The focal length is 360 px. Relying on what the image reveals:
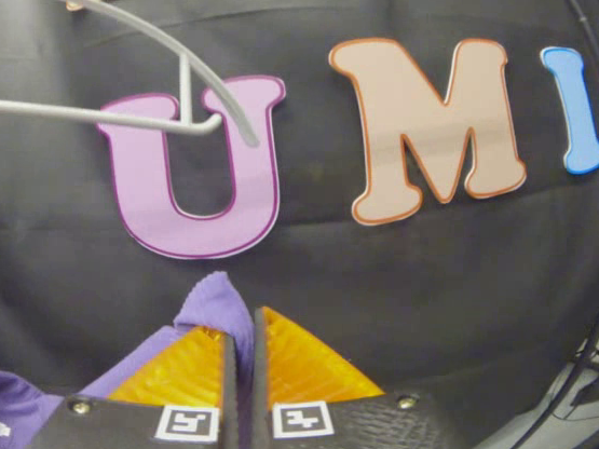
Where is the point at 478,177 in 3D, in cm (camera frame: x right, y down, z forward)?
(29.7, -7.3, 51.1)

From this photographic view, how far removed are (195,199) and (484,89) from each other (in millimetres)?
518

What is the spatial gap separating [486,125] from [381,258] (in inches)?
11.89

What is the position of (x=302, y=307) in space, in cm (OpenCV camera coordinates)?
(0.8, 14.0, 50.6)

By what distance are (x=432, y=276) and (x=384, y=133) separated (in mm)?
262

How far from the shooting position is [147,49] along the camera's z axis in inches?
17.60

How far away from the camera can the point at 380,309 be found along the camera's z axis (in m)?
0.52

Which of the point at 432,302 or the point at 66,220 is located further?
the point at 432,302

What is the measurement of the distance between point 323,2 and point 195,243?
48.2cm

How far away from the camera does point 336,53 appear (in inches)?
17.21

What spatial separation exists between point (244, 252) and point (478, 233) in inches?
14.82

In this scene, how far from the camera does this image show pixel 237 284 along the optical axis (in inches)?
19.51

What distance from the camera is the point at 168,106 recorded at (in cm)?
46.0

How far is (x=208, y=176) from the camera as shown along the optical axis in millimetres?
480

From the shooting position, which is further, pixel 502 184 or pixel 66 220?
pixel 502 184

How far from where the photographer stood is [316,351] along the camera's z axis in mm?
109

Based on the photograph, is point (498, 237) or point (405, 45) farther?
point (498, 237)

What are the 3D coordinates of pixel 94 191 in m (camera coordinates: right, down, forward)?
(-0.311, -0.048, 0.461)

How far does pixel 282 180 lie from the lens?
483mm

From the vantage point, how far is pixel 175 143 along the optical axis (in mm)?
474

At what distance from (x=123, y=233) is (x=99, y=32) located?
15.85 inches
